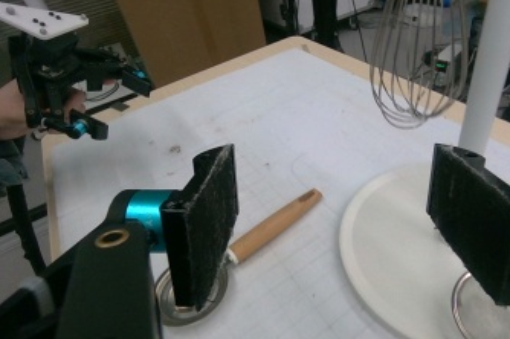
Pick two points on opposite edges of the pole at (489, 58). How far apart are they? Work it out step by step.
Physical size ≈ 1.8 cm
Endpoints: (477, 55), (509, 64)
Apparent size = sqrt((509 - 477)^2 + (64 - 55)^2) = 33 px
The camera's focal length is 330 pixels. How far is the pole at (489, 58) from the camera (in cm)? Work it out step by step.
Distance = focal length * physical size / apparent size = 330 * 1.8 / 33 = 18.0 cm
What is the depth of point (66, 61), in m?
0.38
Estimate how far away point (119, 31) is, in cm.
233.2
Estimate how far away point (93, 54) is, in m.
0.42
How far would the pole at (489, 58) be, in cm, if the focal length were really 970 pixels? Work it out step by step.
Distance = focal length * physical size / apparent size = 970 * 1.8 / 33 = 52.9 cm
